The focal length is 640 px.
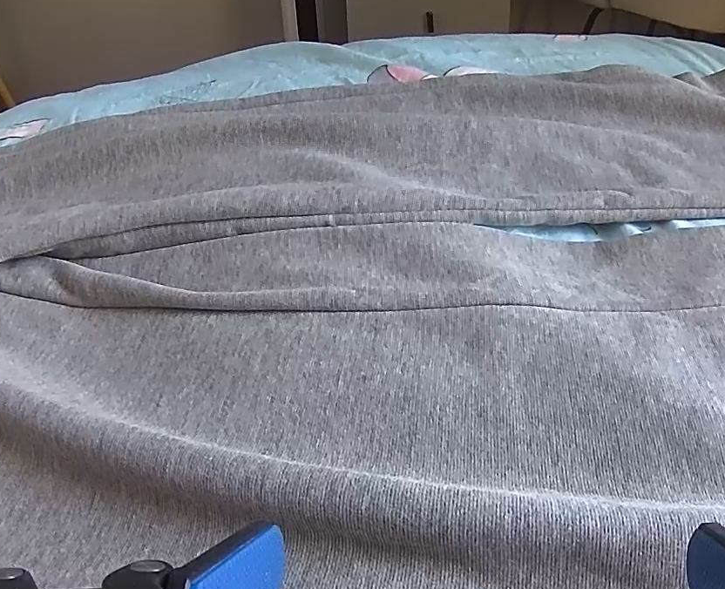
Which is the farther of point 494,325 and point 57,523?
point 494,325

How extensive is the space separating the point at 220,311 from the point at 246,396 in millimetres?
66

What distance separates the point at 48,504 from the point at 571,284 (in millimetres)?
264

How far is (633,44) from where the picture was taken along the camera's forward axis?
628 mm

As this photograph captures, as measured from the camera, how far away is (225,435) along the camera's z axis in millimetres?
260

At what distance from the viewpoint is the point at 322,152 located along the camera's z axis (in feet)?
1.440

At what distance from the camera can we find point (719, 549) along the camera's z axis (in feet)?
0.313

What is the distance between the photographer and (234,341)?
307mm

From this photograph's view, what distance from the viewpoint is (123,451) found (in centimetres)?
24.2

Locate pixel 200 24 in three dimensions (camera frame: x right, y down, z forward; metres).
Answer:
(-0.513, -0.817, 1.828)

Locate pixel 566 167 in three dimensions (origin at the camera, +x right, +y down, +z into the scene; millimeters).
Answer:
(129, -84, 402)

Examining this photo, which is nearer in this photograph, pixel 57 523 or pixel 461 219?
pixel 57 523

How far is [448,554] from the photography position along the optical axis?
0.662 feet

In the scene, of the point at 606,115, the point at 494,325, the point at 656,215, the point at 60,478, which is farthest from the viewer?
the point at 606,115

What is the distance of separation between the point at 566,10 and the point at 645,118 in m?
1.269

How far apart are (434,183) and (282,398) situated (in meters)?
0.182

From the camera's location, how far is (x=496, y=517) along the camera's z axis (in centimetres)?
20.5
